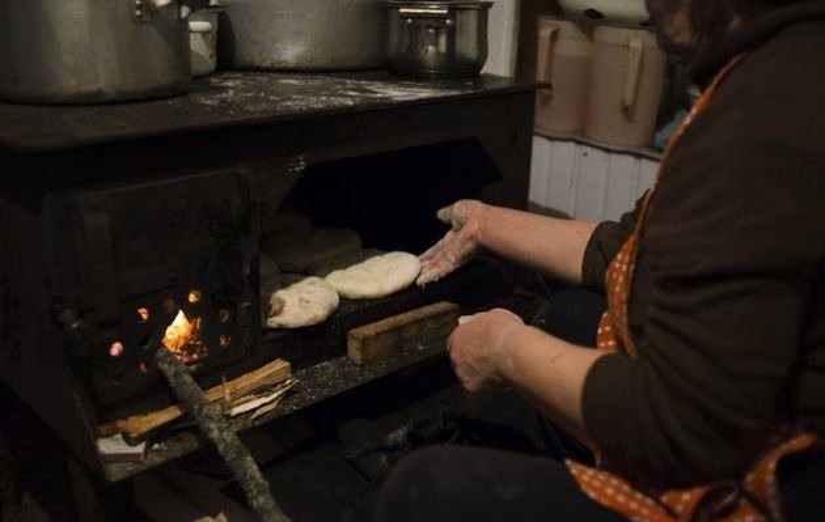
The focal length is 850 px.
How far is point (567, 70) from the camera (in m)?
2.328
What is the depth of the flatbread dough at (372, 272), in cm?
170.0
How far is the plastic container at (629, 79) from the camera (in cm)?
220.5
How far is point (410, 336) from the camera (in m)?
1.650
